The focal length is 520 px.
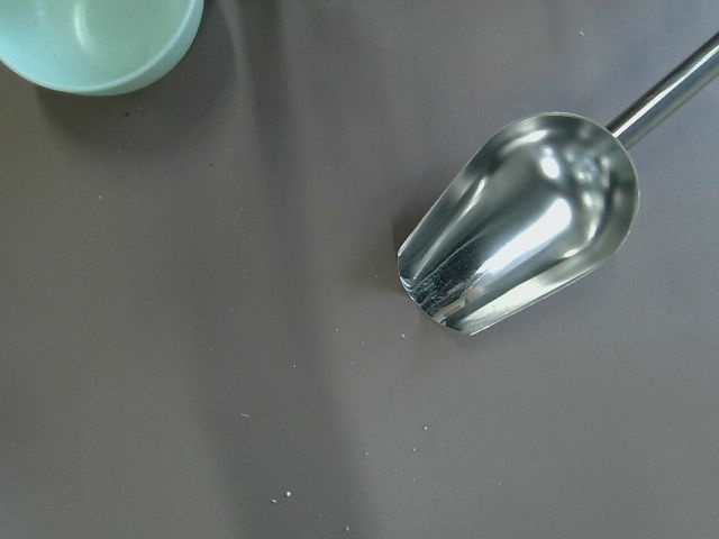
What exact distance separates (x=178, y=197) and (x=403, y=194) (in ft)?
0.487

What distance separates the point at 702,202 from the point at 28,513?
492 millimetres

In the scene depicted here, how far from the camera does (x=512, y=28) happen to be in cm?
32.9

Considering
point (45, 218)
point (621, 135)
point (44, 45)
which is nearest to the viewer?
point (621, 135)

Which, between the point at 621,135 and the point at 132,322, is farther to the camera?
the point at 132,322

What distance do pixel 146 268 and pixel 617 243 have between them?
11.54 inches

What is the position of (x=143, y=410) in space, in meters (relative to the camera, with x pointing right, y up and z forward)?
(-0.146, -0.096, 0.348)

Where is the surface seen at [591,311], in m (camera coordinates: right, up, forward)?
(0.148, -0.028, 0.333)

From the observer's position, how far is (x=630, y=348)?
0.332 metres

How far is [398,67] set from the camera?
333 millimetres

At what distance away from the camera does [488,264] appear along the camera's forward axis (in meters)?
0.315

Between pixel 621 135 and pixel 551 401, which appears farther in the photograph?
pixel 551 401

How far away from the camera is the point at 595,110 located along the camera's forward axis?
32.8cm

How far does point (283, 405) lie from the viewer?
344mm

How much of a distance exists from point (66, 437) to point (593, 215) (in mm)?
368

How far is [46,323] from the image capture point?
1.147 feet

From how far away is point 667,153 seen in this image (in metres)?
0.327

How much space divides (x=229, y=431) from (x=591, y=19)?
1.160 ft

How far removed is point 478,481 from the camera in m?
0.340

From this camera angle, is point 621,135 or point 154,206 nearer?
point 621,135

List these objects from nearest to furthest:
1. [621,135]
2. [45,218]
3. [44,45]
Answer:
1. [621,135]
2. [44,45]
3. [45,218]

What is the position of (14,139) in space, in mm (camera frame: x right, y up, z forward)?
(-232, 86, 346)

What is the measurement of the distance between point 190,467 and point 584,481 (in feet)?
0.852
